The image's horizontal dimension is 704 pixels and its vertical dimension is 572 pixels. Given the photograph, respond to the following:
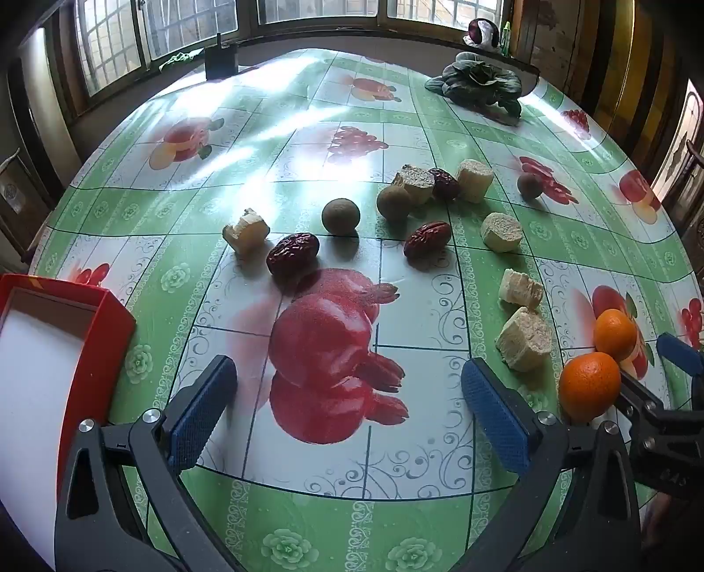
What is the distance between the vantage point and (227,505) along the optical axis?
0.076 meters

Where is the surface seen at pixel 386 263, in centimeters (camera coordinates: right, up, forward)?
(2.1, 1.3, 14.9)

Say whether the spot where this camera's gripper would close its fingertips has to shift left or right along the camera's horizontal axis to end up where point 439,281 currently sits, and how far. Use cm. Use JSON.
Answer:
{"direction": "right", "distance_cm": 5.0}

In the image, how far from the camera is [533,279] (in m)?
0.144

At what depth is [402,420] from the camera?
0.332 feet

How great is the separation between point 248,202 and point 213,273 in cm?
6.6

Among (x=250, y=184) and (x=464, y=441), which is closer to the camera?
(x=464, y=441)

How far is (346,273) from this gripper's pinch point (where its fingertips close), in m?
0.045

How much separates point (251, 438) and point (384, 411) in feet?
0.188

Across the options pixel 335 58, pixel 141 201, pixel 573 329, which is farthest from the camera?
pixel 335 58

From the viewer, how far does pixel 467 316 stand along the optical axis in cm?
13.0

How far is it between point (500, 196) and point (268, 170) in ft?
0.649

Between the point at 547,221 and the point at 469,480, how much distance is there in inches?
8.02

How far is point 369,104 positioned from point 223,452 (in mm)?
394

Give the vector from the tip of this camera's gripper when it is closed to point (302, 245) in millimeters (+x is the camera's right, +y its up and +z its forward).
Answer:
(-24, 57, 8)

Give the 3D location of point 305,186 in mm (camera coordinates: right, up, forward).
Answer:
(-32, 76, 192)

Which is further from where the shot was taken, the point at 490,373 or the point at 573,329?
the point at 573,329

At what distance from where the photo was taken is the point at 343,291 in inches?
5.45

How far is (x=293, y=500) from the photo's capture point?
8.1 centimetres

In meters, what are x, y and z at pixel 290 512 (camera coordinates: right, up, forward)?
(-0.023, -0.088, 0.078)

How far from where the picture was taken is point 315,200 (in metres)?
0.182

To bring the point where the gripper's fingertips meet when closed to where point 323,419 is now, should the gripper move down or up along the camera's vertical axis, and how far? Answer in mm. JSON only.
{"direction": "down", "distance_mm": 19}

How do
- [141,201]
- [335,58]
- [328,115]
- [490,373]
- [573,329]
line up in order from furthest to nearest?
[335,58], [328,115], [141,201], [573,329], [490,373]

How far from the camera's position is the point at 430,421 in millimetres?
100

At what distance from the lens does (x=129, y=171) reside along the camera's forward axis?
0.203m

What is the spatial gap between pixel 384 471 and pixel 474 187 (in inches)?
7.17

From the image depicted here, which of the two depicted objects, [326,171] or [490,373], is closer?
[490,373]
